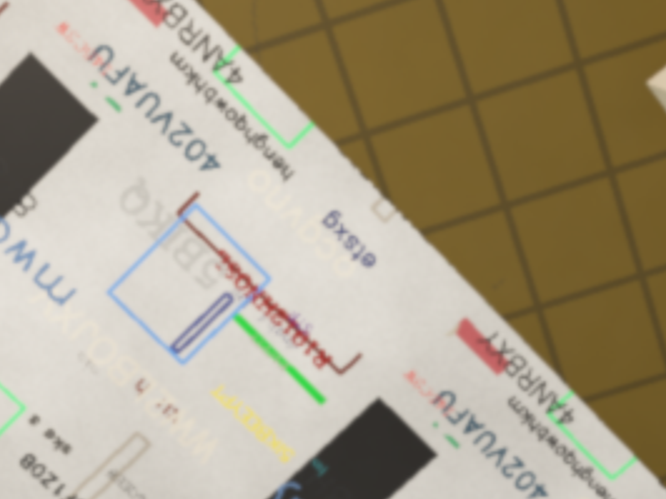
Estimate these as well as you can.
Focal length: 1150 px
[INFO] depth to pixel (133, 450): 0.229 metres
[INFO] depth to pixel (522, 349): 0.214 metres
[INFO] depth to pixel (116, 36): 0.214 metres
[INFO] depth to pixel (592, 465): 0.217 metres
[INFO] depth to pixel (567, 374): 0.214 metres
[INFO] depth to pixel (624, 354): 0.212 metres
